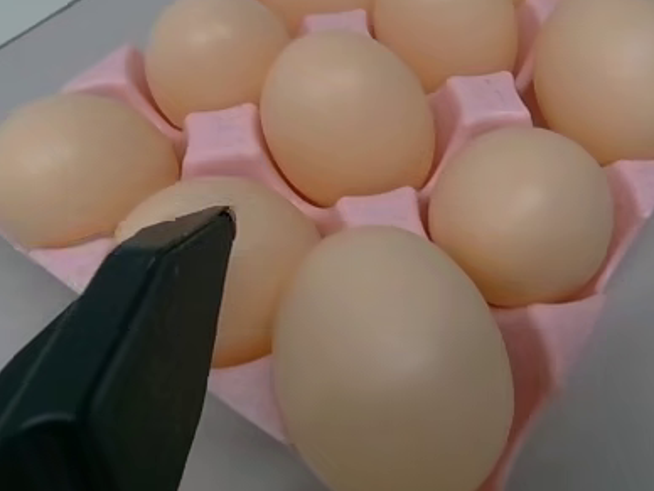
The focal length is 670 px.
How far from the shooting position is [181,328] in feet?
0.277

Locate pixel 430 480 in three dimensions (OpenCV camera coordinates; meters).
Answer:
(0.016, 0.036, 0.102)

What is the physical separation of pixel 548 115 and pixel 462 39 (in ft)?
0.095

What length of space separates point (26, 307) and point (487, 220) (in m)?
0.111

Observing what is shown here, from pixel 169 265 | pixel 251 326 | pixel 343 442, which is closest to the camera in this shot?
pixel 169 265

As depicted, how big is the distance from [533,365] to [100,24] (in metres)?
0.191

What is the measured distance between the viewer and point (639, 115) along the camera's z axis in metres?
0.141

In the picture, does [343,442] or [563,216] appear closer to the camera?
[343,442]

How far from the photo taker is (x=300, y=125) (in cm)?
13.9

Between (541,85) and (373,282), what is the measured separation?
78 mm

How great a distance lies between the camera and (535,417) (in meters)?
0.121

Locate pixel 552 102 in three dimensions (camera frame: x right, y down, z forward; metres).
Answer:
(0.053, -0.034, 0.152)

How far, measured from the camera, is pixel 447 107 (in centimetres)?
15.9

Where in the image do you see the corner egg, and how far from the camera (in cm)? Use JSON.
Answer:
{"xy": [393, 373], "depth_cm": 10.0}

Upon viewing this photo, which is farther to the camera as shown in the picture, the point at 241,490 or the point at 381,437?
the point at 241,490

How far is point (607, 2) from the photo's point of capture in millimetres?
148

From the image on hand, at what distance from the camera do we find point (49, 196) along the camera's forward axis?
5.35 inches

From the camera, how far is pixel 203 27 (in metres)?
0.157
